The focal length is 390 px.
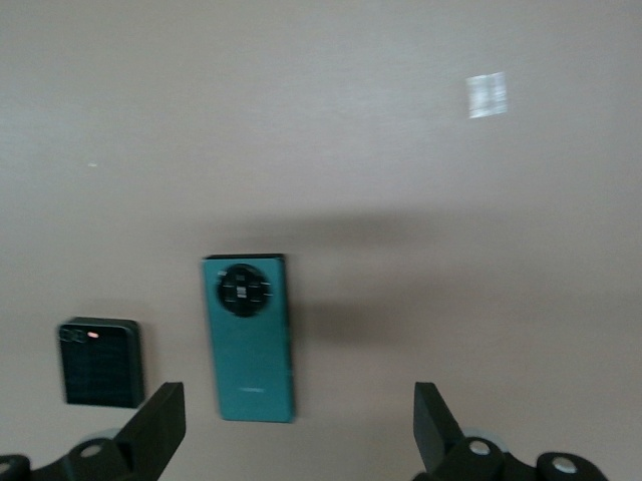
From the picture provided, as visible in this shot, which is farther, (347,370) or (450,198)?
(347,370)

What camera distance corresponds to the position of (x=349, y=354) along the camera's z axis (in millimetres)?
341

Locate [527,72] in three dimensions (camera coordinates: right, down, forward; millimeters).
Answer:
(148, -125, 280)

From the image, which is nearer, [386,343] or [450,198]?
[450,198]

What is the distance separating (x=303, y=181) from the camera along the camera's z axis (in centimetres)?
31.3

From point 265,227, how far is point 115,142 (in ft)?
0.47

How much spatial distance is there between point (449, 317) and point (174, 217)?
0.25 meters

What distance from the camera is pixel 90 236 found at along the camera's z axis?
1.119ft

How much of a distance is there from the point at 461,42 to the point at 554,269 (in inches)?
7.42

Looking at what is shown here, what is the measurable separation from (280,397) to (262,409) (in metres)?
0.02

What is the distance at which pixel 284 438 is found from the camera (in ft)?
1.20

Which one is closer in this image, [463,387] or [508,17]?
[508,17]

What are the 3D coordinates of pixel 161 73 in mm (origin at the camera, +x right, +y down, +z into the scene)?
(-129, -135, 304)

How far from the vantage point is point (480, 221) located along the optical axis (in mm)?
307

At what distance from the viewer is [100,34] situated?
0.990 ft

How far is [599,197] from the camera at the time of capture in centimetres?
29.4

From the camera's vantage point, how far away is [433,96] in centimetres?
29.0

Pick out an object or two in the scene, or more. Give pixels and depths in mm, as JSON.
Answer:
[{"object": "green phone", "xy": [249, 339], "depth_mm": 335}, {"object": "black phone", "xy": [99, 363], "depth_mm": 353}]
